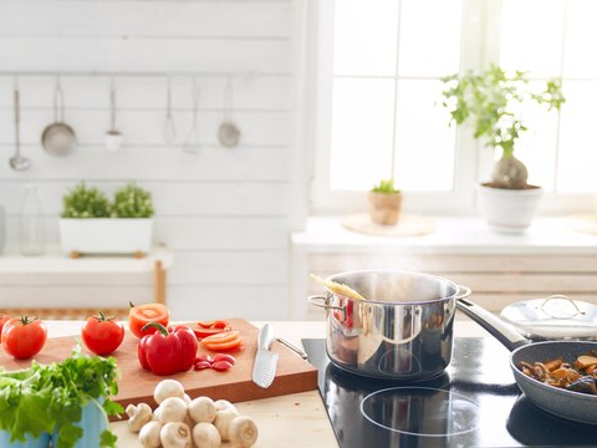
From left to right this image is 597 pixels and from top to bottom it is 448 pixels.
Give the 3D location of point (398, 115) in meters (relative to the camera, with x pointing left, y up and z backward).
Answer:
(-0.39, 0.43, -3.56)

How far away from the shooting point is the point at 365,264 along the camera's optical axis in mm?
3218

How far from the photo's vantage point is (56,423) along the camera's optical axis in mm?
1236

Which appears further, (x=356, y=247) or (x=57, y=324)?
(x=356, y=247)

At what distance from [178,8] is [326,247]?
3.28 feet

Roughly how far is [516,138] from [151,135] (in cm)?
133

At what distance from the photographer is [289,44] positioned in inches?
127

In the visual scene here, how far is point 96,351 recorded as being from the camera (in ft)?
5.72

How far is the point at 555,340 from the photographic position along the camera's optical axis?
5.80 ft

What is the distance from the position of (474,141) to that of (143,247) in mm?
1394

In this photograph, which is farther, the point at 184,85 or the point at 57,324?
the point at 184,85

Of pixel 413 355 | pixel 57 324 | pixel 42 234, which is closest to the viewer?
pixel 413 355

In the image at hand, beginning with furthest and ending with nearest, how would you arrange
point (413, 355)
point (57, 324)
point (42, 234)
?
1. point (42, 234)
2. point (57, 324)
3. point (413, 355)

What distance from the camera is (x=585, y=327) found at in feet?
5.95

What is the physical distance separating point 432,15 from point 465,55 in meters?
0.20

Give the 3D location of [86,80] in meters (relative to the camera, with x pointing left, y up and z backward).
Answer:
(0.76, 0.51, -3.19)

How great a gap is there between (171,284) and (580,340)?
1889mm

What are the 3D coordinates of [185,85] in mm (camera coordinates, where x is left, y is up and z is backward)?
(405, 499, -3225)

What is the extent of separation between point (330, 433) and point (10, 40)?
2.22m

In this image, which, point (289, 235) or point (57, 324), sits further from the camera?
point (289, 235)

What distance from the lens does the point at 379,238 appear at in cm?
326

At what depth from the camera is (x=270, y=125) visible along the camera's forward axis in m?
3.28

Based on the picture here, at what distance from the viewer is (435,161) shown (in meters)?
3.62
